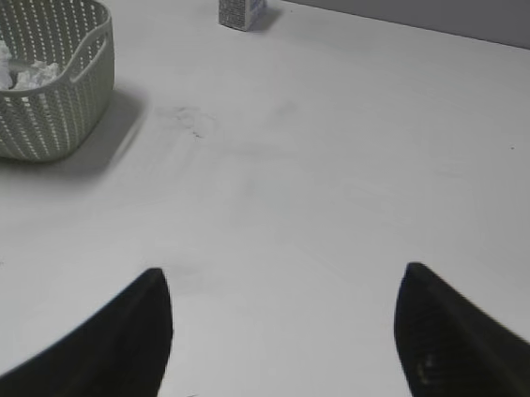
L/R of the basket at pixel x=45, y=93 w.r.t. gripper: Left.
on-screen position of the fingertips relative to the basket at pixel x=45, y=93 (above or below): Below.
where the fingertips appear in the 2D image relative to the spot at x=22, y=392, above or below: Above.
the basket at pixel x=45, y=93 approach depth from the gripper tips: 25.2 centimeters.
